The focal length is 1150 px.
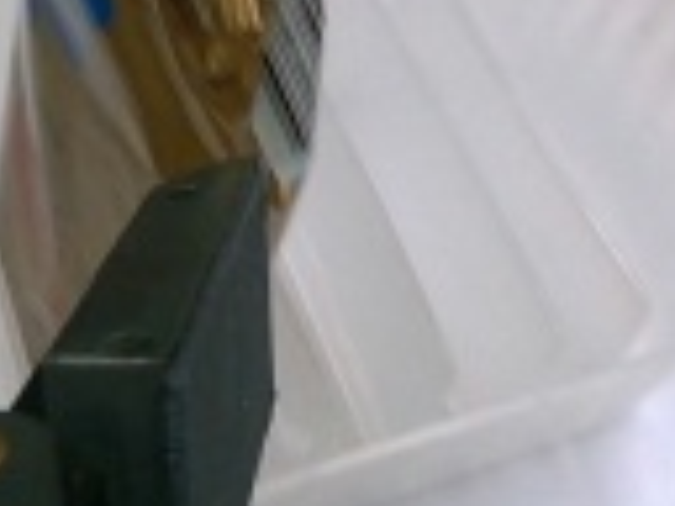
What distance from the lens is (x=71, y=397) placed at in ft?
0.228

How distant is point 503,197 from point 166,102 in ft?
0.688

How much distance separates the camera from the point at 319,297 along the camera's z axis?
1.012 ft

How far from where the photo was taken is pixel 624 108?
29.1cm

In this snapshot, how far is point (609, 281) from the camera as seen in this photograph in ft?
1.026

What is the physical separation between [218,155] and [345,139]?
0.675 feet

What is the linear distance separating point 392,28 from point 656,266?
10.5 centimetres

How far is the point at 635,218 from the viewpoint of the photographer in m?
0.293

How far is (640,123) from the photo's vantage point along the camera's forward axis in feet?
0.942

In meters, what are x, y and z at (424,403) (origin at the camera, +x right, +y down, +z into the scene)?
(0.023, 0.038, 0.298)

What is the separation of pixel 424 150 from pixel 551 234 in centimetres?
4.5

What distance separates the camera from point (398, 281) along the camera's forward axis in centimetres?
31.6

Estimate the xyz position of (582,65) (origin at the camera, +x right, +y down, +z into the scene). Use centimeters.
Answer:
(6.6, -5.0, 30.1)

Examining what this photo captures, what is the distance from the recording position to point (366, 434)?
11.42 inches

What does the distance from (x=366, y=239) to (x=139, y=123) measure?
0.178m

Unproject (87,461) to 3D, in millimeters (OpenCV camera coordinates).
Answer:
(-15, 12, 70)

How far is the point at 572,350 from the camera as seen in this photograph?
313mm
